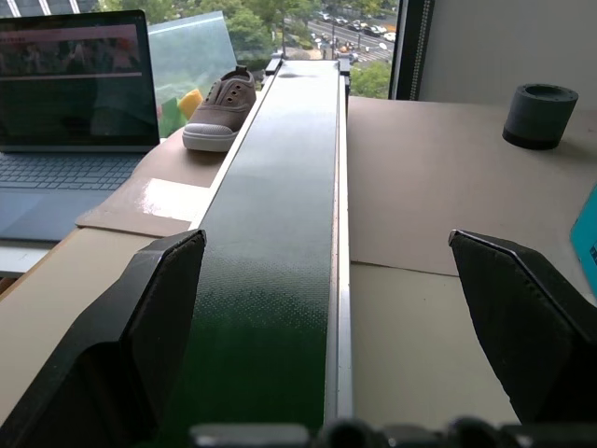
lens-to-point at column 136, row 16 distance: 19.9 inches
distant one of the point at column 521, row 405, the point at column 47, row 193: The point at column 47, row 193
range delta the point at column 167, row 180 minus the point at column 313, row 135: 2.4 inches
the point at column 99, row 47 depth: 20.9 inches
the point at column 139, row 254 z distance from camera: 3.1 inches
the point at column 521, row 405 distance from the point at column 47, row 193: 23.2 inches
